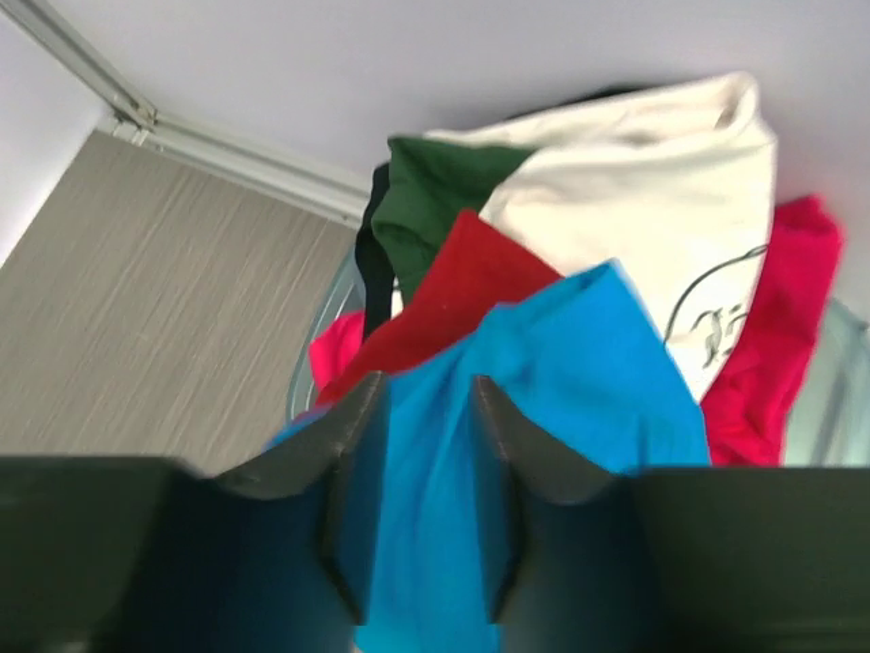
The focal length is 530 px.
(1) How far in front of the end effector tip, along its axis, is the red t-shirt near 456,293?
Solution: About 11.8 centimetres
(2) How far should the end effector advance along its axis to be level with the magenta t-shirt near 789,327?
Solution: About 12.4 centimetres
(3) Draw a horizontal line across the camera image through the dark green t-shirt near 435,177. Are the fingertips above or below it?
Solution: Below
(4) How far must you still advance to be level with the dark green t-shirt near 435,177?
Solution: About 20.3 centimetres
